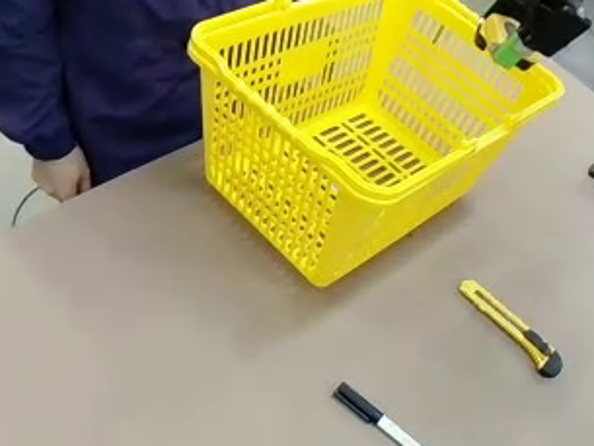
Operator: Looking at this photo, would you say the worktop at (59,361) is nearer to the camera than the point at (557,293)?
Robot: Yes
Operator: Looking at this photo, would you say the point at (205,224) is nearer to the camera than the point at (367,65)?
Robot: Yes
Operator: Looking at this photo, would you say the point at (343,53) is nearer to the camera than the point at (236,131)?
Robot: No
